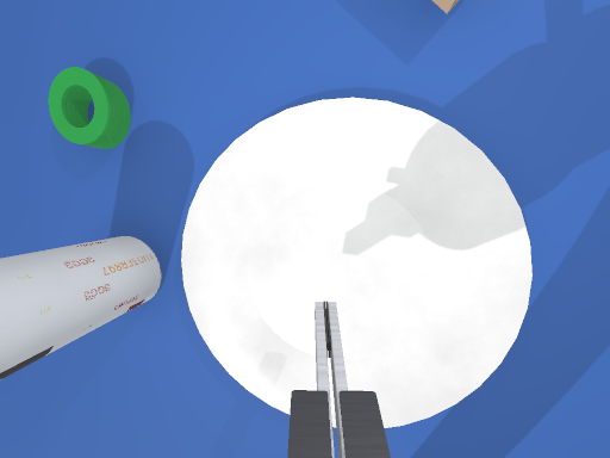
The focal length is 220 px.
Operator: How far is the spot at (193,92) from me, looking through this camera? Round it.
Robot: ~18 centimetres
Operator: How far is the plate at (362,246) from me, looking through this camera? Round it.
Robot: ~17 centimetres
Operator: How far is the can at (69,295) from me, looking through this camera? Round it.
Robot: ~14 centimetres
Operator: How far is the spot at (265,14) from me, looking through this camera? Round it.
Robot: ~16 centimetres
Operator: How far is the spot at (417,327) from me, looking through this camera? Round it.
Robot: ~17 centimetres
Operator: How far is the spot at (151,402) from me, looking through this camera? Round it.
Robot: ~24 centimetres
